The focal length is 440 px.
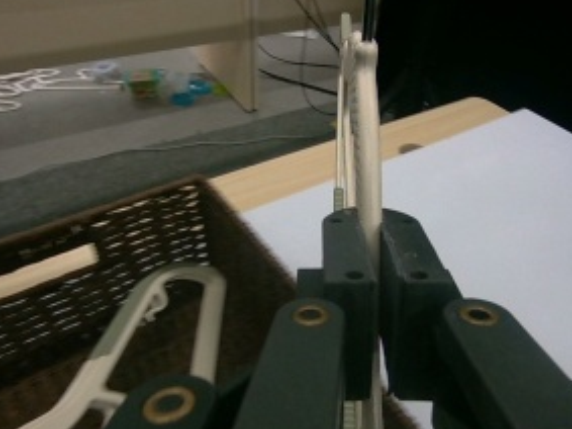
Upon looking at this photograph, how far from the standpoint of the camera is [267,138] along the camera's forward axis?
5.766ft

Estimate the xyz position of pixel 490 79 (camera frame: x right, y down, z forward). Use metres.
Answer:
(0.636, -0.420, 1.304)

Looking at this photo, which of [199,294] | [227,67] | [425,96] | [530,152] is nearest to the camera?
[199,294]

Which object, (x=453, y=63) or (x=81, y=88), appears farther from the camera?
(x=81, y=88)

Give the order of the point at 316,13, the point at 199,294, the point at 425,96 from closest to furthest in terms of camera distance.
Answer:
the point at 199,294, the point at 425,96, the point at 316,13

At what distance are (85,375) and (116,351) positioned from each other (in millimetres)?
24

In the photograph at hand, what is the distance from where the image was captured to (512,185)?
1.824ft

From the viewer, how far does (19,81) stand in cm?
202.3

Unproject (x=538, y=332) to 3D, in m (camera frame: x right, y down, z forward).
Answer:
(0.240, 0.113, 0.392)

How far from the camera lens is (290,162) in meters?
0.603

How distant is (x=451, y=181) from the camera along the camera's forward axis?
55.7 cm

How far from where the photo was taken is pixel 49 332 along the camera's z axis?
0.360m

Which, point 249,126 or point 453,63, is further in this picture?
point 249,126

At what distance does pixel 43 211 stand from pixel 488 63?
4.757 ft

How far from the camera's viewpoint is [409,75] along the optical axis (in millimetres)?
1517

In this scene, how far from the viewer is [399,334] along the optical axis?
79 mm

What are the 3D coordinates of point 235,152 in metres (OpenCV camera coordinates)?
(-0.185, -0.233, 1.685)

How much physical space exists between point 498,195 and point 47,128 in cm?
172.4

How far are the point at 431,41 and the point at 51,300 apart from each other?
4.677ft

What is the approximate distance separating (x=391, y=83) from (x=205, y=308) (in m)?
1.384

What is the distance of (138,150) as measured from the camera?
1671mm

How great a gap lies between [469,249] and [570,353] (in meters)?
0.140

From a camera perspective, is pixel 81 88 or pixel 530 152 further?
pixel 81 88
